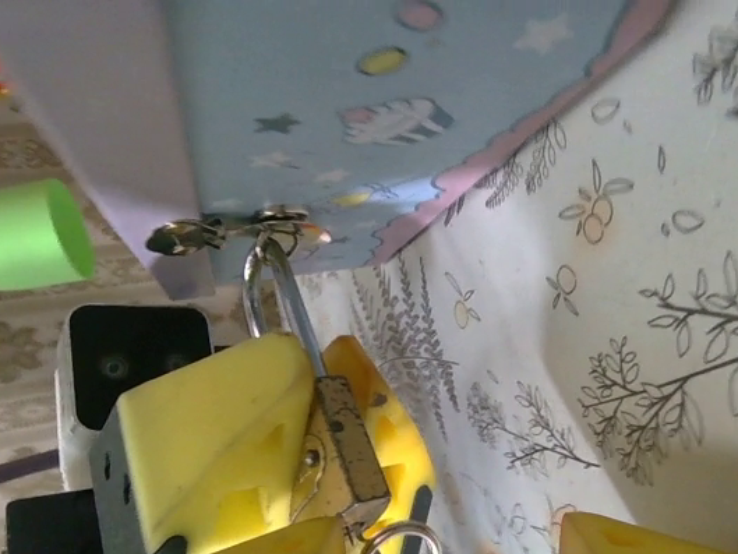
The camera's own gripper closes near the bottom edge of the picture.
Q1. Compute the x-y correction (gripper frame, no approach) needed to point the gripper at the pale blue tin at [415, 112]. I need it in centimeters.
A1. Left 0.6 centimeters; up 6.7 centimeters

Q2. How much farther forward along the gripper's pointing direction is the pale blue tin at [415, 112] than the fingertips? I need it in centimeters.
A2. Approx. 2.2 centimeters

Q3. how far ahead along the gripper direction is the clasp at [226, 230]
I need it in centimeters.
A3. Approx. 4.7 centimeters

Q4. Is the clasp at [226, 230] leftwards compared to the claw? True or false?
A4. True

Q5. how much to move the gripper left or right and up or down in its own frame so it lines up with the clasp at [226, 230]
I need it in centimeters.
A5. Left 4.9 centimeters; up 4.2 centimeters

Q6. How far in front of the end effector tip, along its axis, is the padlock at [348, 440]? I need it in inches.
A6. Approx. 0.4 inches

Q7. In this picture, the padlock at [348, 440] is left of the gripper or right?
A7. Left

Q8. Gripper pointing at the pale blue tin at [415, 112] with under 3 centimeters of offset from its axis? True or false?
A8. False

